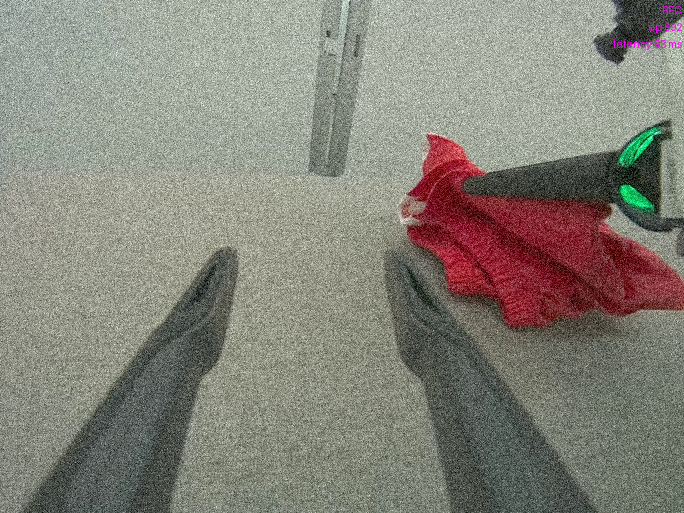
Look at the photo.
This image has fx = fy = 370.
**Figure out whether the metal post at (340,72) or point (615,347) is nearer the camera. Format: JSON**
{"answer": "point (615,347)"}

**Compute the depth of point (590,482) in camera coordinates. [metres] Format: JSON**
{"answer_m": 0.199}

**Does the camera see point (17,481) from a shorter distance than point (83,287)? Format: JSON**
{"answer": true}

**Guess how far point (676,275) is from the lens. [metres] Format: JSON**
{"answer_m": 0.262}

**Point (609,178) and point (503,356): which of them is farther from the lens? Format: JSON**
{"answer": "point (503,356)"}

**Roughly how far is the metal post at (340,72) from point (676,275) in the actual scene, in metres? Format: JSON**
{"answer_m": 0.576}

